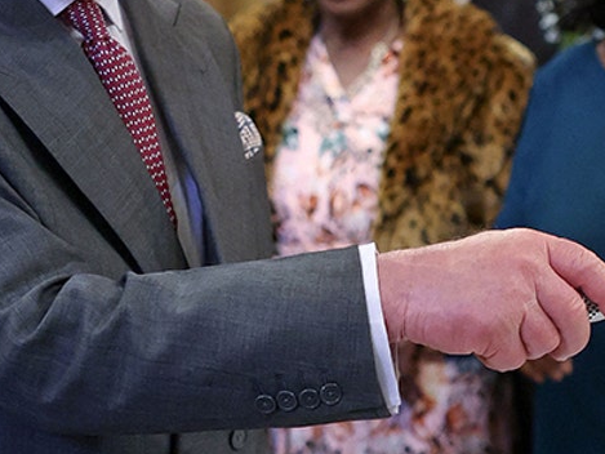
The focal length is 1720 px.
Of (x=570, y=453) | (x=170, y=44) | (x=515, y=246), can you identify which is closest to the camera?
(x=515, y=246)

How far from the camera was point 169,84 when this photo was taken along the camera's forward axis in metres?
1.93

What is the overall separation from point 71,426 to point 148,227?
0.27 metres

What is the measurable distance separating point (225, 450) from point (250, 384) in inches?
13.3

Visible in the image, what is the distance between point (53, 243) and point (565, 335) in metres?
0.47

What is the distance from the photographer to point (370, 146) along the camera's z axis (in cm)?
326

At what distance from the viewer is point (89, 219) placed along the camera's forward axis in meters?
1.73

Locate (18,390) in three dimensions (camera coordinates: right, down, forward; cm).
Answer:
(-25, 15, 157)

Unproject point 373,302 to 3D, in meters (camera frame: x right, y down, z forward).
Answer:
(0.06, 0.07, 1.52)

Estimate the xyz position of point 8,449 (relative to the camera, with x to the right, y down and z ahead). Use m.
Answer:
(-0.28, 0.22, 1.70)

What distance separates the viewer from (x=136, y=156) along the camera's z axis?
1.77 metres

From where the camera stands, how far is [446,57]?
327 cm

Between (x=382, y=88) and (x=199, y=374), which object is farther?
(x=382, y=88)

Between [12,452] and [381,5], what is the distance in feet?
6.06

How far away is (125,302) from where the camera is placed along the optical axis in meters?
1.55

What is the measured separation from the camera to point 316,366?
1522mm

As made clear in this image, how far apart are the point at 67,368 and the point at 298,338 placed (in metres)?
0.21

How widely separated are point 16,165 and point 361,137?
1648mm

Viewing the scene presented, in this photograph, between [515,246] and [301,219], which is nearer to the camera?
[515,246]

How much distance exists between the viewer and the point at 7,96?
1.70 meters

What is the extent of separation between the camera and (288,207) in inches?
128

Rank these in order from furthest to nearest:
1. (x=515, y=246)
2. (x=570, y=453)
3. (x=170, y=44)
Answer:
(x=570, y=453) > (x=170, y=44) > (x=515, y=246)

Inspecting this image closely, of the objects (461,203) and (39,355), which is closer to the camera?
(39,355)
